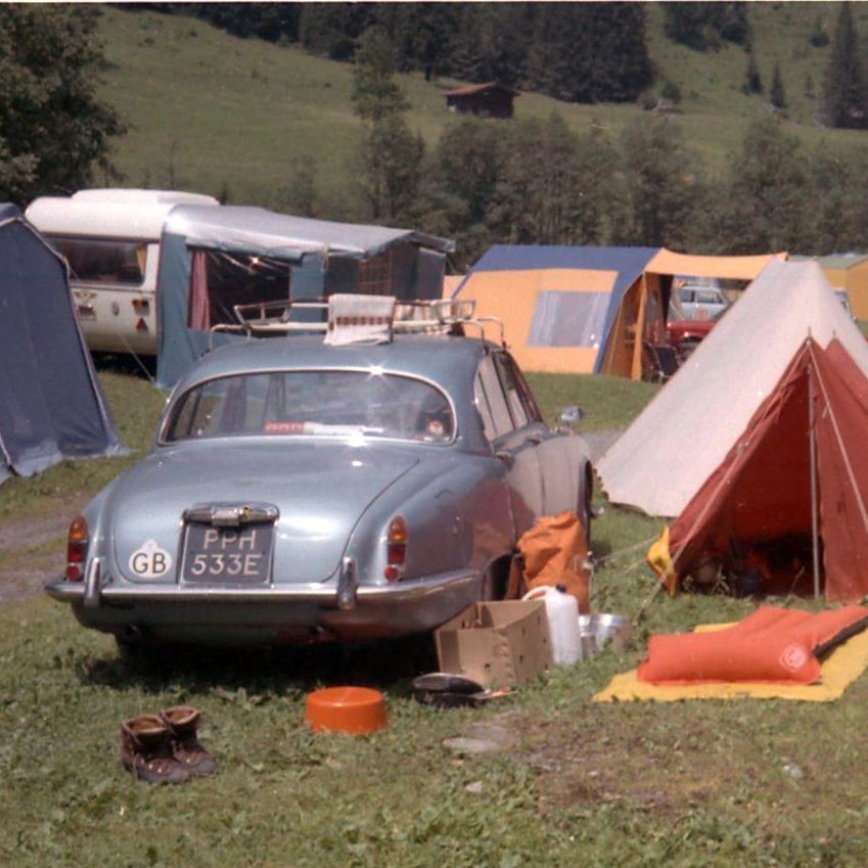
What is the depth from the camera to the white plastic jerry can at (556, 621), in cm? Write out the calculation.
Opposite edges: (540, 586), (576, 664)
True size across the line of sight ≈ 40.5 cm
Size in the image = √((576 - 540)² + (664 - 586)²) = 86 px
Focal length ≈ 1530 px
Depth = focal length · true size / size in the image = 1530 · 40.5 / 86 = 720.5 cm
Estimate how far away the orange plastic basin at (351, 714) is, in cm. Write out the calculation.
Opposite edges: (304, 712), (387, 712)
True size across the line of sight ≈ 32.9 cm
Size in the image = 387 - 304 = 83 px
Depth = focal length · true size / size in the image = 1530 · 32.9 / 83 = 606.5 cm
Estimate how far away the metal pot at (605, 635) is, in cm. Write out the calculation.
Opposite edges: (581, 635), (631, 635)
True size across the line of sight ≈ 24.7 cm
Size in the image = 631 - 581 = 50 px
Depth = focal length · true size / size in the image = 1530 · 24.7 / 50 = 755.8 cm
